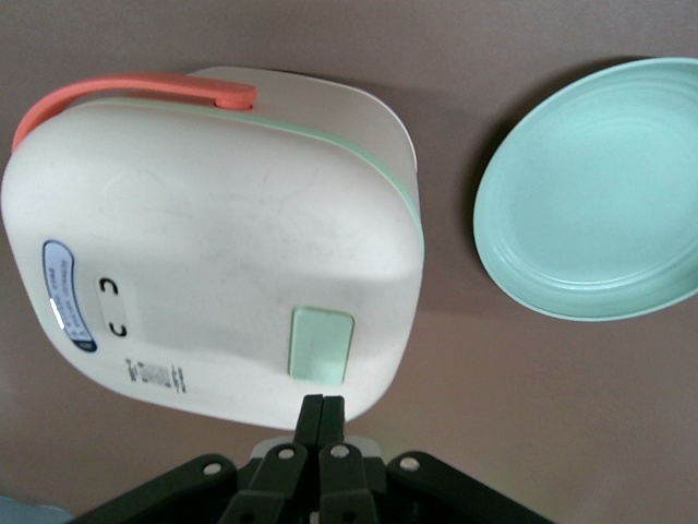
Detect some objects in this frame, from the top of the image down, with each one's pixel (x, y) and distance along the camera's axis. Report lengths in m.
mint green plate: [587, 210]; 0.318 m
light blue object: [321, 340]; 0.180 m

